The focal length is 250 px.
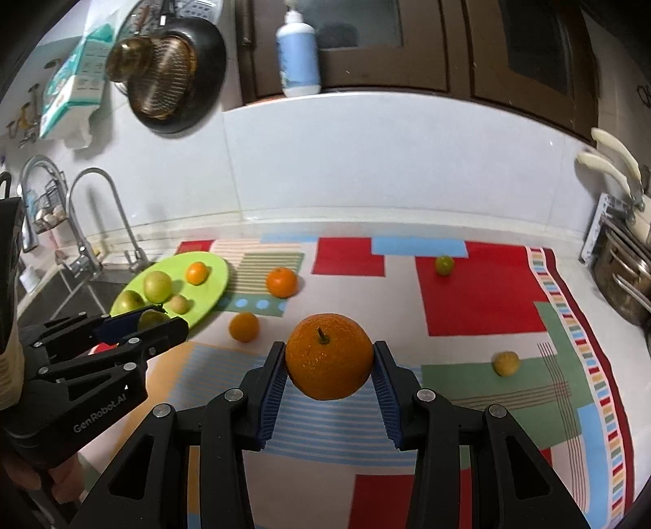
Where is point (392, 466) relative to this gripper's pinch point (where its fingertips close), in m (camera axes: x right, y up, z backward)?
(0.049, -0.110, -0.023)

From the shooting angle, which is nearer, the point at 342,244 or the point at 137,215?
the point at 342,244

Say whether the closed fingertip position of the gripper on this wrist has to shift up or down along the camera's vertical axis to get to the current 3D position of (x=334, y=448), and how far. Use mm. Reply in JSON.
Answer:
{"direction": "down", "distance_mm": 100}

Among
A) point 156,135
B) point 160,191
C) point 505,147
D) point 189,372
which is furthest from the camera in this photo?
point 160,191

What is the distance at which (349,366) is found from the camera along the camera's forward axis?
3.80 inches

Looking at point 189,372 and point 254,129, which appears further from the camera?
point 254,129

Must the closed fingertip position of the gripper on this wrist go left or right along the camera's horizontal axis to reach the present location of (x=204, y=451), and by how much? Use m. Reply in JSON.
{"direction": "left", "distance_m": 0.033}

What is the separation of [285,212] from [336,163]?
0.407 ft

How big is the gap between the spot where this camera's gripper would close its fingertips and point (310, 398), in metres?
0.109

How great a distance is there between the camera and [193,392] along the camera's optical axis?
0.212m

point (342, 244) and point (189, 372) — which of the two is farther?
point (342, 244)

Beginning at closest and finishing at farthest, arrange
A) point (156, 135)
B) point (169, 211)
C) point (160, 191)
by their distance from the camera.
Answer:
1. point (156, 135)
2. point (160, 191)
3. point (169, 211)

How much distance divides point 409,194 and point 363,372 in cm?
33.8

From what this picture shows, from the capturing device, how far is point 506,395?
181 millimetres

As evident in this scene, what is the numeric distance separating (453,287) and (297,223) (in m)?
0.265

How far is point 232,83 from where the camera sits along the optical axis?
308 millimetres

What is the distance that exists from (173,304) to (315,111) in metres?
0.335

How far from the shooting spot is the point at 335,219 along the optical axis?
15.86 inches

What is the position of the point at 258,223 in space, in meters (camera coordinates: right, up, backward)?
(-0.123, 0.100, -0.422)

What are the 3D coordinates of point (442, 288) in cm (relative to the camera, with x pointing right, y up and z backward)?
(15.2, -1.1, -31.3)

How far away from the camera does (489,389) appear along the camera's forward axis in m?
0.192

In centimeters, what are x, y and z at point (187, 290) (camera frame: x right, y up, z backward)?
(-21.6, -1.6, -34.1)

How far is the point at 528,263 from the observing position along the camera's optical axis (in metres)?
0.328

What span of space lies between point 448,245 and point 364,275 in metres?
0.152

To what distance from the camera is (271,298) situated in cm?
32.3

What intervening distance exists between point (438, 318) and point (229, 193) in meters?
0.389

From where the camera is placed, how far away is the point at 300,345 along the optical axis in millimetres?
101
